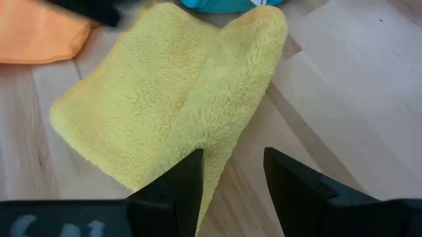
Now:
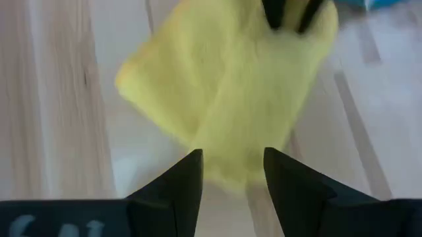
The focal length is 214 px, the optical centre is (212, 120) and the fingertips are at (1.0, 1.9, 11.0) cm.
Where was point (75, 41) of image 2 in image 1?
[30, 128]
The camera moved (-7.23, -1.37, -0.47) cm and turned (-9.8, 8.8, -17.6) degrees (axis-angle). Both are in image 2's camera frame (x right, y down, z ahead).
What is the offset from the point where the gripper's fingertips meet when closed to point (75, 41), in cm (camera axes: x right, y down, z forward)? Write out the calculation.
Same point in image 1: (30, 128)
Lens distortion: small
Corrected for the turn = (30, 128) rotated by (9.8, -8.8, 17.6) degrees = (-30, 17)
Shift in x = -30 - 75 = -105 px
Pixels from centre = -30 - 212 = -242 px
Depth = (focal length * move right - pixels from centre * move ahead) / shift = (214 * (-7.23) - (-242) * (-0.47)) / (-105) = (-1547.22 - 113.74) / (-105) = -1660.96 / (-105) = 15.8 cm
Right of the camera ~ -10.3 cm
Down from the camera ~ -6.0 cm
From the fingertips = (right, down, depth) - fingertips = (-10.3, -6.0, 15.8) - (1.0, 1.9, 11.0) = (-11.3, -7.9, 4.8) cm
Between the fingers? no
